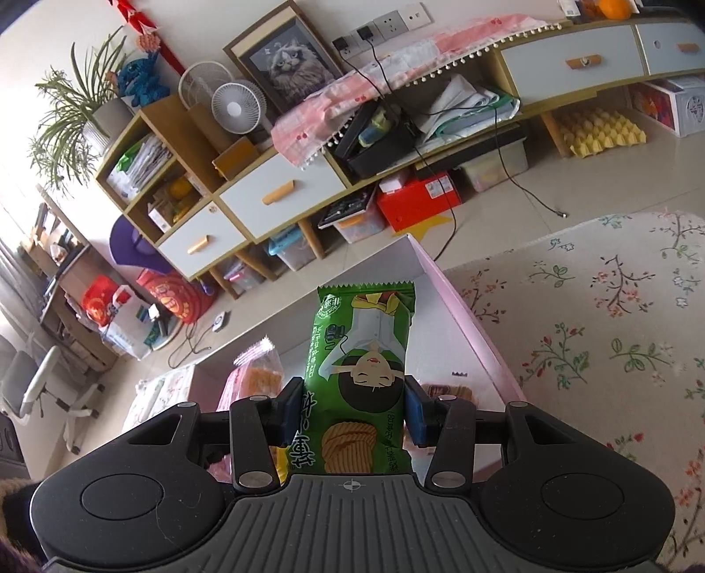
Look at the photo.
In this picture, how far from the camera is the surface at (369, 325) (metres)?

0.134 m

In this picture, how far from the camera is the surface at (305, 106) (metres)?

0.805 m

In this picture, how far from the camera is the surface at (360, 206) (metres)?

0.941 m

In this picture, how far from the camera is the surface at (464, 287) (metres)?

0.256 m

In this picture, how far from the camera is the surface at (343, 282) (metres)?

0.284 m

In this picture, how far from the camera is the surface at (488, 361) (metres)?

0.178 m

